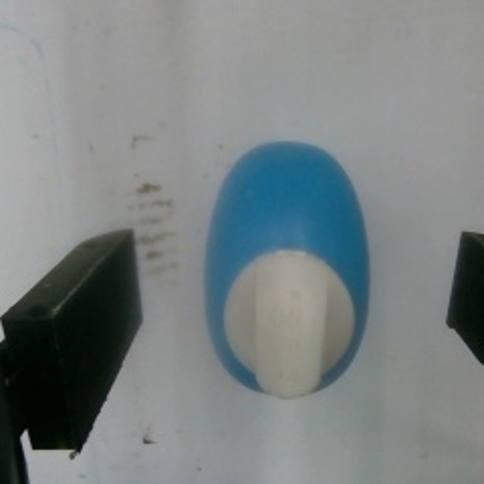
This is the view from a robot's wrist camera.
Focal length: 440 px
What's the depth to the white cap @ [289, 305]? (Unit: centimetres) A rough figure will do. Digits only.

10

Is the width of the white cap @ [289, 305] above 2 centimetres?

Yes.

